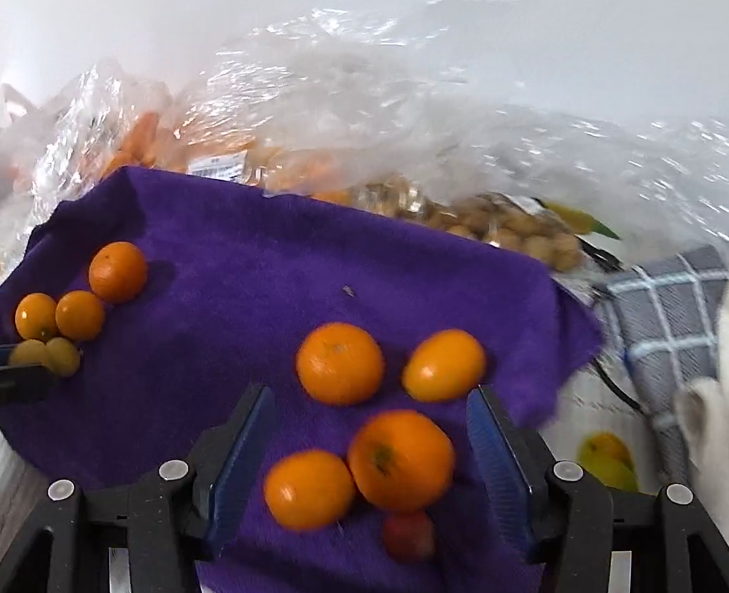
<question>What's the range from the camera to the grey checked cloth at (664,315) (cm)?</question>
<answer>About 18.9 cm</answer>
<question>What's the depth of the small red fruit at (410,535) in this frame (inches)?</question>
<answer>About 5.3 in</answer>
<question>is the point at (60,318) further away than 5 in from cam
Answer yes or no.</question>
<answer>Yes</answer>
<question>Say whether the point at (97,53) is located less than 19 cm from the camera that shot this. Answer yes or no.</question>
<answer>No</answer>
